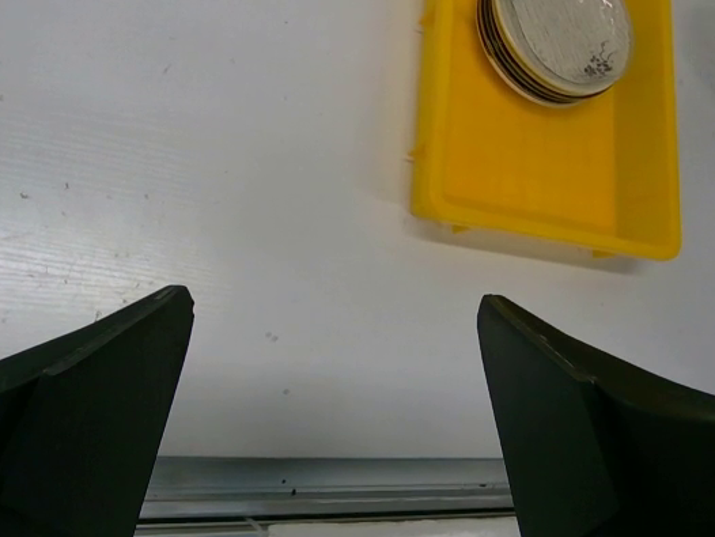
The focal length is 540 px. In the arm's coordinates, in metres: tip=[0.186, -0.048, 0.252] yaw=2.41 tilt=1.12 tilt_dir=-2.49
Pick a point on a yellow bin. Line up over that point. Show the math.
Yellow bin: pixel (585, 176)
Where the gripper would land: (222, 330)
Offset right in the picture ≈ 0.330 m
Offset up in the picture ≈ 0.152 m
Picture right, in the arm's axes = (cos(yaw), sin(yaw)) = (cos(2.41), sin(2.41)) = (-0.744, 0.668)
Picture up, in the arm's axes = (-sin(yaw), cos(yaw)) = (-0.668, -0.744)
Move = offset right × picture right + offset up × picture up = 0.330 × (-0.744, 0.668) + 0.152 × (-0.668, -0.744) = (-0.347, 0.107) m
Goal = tip + move = (0.186, -0.048) + (-0.347, 0.107) = (-0.161, 0.059) m
Distance to move = √((-0.347)² + 0.107²) = 0.363 m
Lined up to begin with (within 0.02 m)? 0.363 ≥ 0.02, so no
